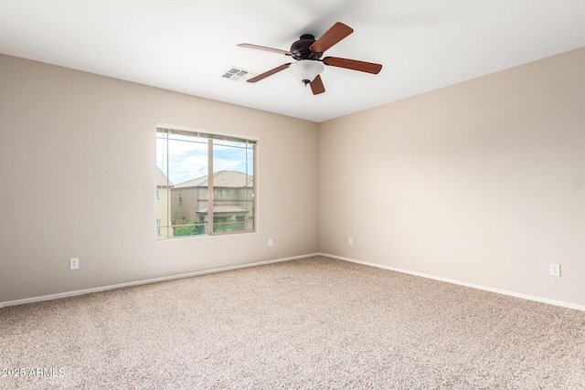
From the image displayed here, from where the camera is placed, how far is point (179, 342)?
7.36 feet

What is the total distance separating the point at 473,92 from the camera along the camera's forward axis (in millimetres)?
3641

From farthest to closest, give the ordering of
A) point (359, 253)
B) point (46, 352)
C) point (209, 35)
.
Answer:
point (359, 253) > point (209, 35) > point (46, 352)

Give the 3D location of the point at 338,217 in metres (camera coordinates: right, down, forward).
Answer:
(0.81, 0.40, 5.32)

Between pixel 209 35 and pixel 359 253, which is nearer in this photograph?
pixel 209 35

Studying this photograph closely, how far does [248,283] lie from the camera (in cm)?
377

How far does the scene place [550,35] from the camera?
267cm

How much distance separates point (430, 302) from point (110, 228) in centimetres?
364

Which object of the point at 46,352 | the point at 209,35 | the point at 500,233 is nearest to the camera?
the point at 46,352

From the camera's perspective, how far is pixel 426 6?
2.29 meters

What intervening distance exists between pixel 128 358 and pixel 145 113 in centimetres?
288

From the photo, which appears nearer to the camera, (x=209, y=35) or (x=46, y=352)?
(x=46, y=352)

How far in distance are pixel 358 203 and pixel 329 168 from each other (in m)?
0.91

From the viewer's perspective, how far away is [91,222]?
3.43 metres

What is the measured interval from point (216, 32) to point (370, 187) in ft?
10.4

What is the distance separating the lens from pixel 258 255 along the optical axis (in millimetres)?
4848

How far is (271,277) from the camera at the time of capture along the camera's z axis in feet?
13.4

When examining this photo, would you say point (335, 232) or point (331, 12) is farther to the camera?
point (335, 232)

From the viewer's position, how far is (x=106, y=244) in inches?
138

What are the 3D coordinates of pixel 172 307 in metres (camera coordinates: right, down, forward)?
(-1.18, 1.10, 2.96)

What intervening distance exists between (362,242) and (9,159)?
4532 mm

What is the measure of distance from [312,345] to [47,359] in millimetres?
1777

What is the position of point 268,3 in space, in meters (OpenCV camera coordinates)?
(-0.18, -1.43, 2.25)
